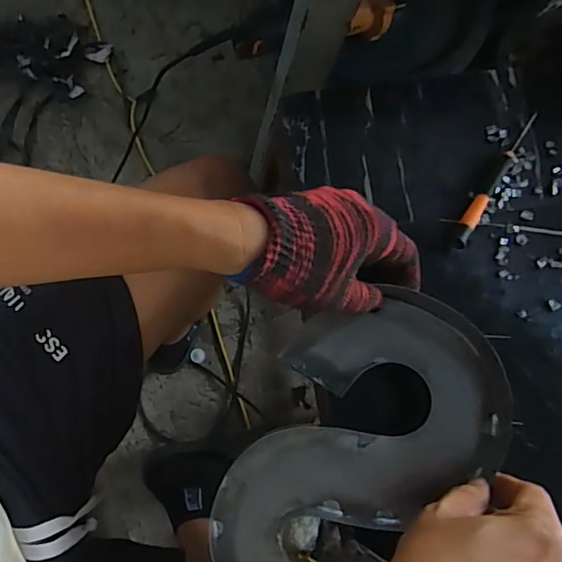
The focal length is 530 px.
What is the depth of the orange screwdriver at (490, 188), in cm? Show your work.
Edge pixels: (537, 113), (453, 246)
Physical size across the line of sight ≈ 12.9 cm
Size in pixels = √((537 − 453)² + (246 − 113)²) = 157 px
Distance from the camera = focal length × physical size ÷ size in pixels = 530 × 12.9 ÷ 157 = 43.5 cm
